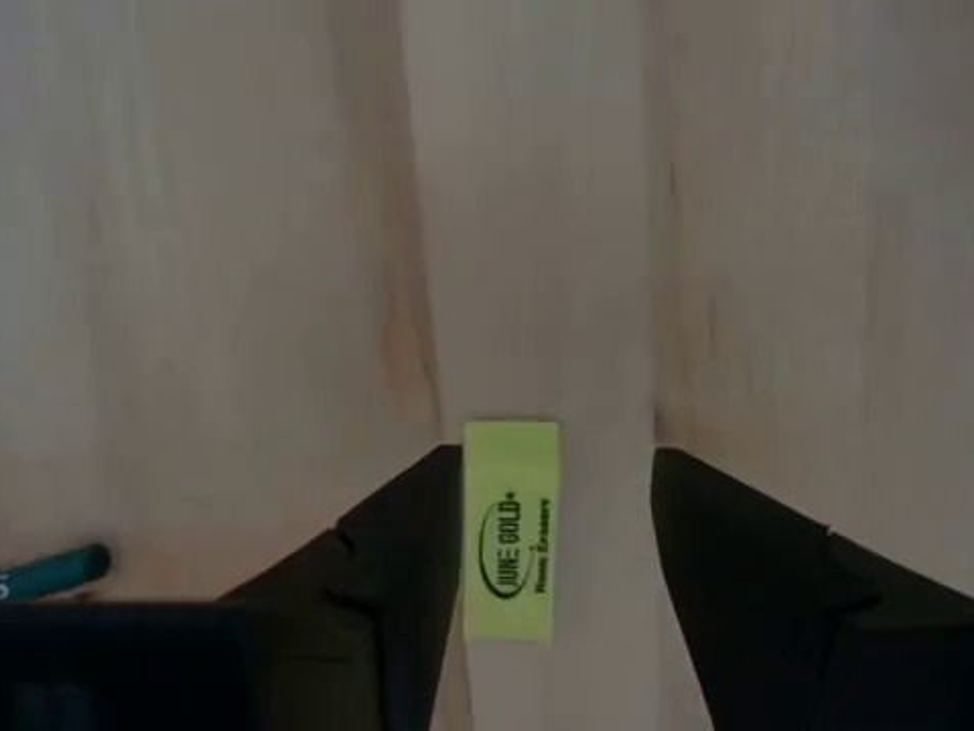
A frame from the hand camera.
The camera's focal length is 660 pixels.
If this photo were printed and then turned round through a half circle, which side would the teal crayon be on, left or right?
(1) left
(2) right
(2)

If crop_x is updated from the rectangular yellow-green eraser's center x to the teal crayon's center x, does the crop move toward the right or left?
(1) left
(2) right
(1)

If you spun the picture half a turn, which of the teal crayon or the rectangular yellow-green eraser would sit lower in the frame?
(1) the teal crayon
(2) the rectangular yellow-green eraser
(2)

